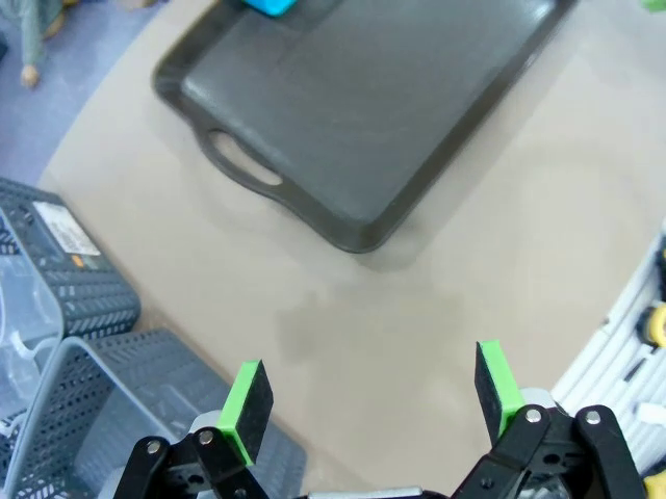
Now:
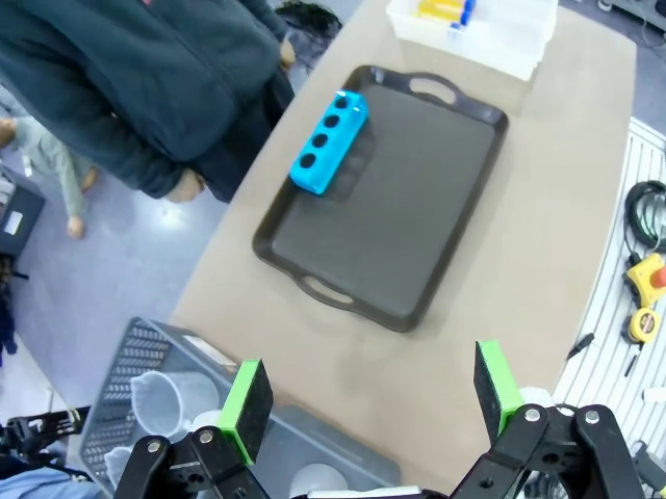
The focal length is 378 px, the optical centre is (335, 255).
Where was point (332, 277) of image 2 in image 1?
[258, 139]
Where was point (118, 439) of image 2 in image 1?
out of view
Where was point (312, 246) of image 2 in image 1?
[239, 89]
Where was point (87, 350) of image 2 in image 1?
hidden
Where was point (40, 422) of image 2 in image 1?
out of view
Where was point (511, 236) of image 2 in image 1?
[553, 146]
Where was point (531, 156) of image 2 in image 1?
[596, 51]
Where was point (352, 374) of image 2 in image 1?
[258, 301]
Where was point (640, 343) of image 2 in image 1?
[654, 346]
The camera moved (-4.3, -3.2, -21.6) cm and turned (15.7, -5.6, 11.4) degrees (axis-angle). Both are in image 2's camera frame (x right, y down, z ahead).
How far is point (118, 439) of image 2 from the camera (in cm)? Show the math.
Match in image 1: out of view, so can't triangulate
Estimated depth ≈ 54.1 cm
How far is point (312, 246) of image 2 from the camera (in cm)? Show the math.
Match in image 1: (239, 89)
Lens distortion: too large to triangulate
Estimated depth ≈ 58.7 cm
